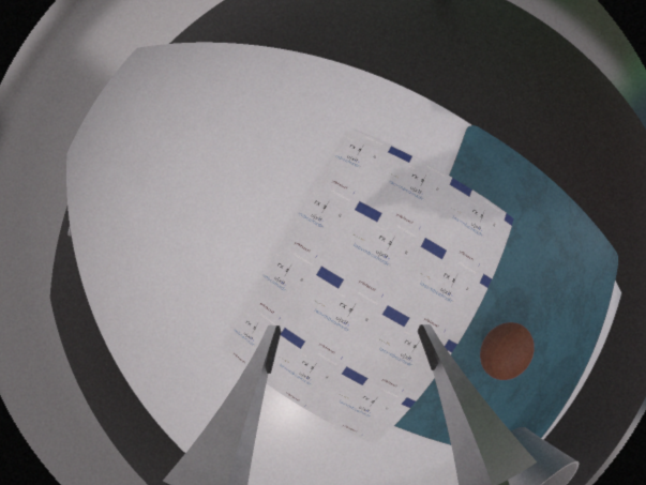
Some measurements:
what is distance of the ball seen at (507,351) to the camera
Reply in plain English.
Somewhere near 0.127m.
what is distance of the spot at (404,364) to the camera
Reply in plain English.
Somewhere near 0.189m.
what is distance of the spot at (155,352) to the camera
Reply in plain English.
Somewhere near 0.253m.
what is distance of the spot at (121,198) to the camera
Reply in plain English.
Somewhere near 0.316m.
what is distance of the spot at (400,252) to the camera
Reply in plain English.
Somewhere near 0.206m.
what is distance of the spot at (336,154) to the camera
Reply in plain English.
Somewhere near 0.231m.
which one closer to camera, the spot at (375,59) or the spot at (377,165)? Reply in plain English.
The spot at (377,165) is the nearer one.
